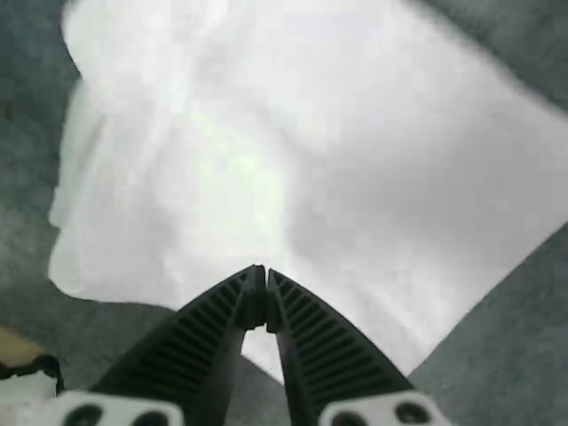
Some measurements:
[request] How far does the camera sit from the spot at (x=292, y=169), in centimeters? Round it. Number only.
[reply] 16
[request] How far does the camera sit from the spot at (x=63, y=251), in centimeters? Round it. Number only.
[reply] 17
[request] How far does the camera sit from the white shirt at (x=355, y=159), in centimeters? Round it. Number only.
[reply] 15
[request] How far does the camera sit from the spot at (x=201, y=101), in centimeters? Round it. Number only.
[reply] 15
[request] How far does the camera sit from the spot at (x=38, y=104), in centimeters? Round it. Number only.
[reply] 15
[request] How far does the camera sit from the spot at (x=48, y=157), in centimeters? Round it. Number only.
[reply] 15
